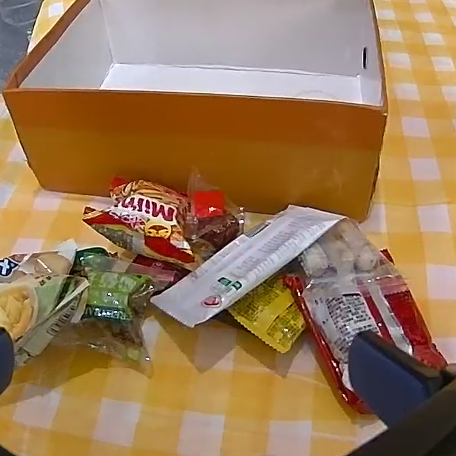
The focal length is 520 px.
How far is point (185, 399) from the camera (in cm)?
33.2
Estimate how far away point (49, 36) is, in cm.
45.9
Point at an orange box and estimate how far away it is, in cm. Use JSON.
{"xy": [301, 47], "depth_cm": 53.4}
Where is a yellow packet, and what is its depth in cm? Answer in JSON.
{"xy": [266, 311], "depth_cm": 33.9}
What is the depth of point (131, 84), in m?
0.579
